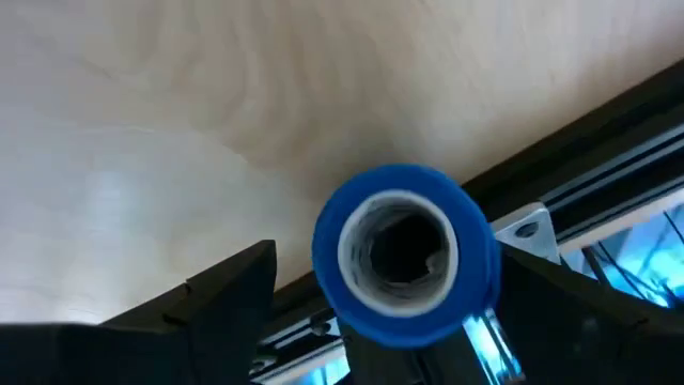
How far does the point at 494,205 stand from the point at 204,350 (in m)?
0.107

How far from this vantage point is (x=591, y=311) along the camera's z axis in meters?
0.064

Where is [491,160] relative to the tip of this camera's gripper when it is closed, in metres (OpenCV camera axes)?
(0.047, -0.031, 0.025)

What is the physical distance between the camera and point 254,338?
89 mm

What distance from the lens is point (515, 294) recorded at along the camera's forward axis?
87 mm

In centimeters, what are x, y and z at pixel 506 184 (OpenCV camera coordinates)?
(6.0, -0.4, 12.8)

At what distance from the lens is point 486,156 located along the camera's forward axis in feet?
0.431

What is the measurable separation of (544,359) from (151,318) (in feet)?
0.269

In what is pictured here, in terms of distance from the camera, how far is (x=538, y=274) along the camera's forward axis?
7.8 cm

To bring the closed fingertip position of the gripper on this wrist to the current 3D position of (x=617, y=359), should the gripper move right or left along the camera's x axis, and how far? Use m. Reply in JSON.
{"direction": "right", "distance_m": 0.036}

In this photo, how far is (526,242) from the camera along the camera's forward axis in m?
0.127

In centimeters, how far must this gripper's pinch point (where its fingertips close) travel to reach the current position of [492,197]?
5.2

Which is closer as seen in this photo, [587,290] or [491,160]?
[587,290]

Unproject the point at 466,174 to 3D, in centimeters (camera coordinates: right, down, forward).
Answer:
(4.9, -0.8, 13.7)

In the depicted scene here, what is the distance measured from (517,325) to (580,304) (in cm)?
2.4

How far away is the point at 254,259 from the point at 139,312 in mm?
30

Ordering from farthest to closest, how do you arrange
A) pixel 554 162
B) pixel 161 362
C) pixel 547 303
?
pixel 554 162
pixel 547 303
pixel 161 362

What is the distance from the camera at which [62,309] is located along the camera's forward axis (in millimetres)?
157

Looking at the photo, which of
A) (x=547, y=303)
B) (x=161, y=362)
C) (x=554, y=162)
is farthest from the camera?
(x=554, y=162)

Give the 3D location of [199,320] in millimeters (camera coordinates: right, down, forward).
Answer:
(-26, 23, 62)

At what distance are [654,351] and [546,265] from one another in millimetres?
31

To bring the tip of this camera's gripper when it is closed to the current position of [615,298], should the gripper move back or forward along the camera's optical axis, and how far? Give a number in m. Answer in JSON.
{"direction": "back", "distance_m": 0.042}

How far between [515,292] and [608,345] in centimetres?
2.7

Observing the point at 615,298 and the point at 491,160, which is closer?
the point at 615,298

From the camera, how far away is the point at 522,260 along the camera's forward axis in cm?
8.7

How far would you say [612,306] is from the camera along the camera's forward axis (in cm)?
6.4
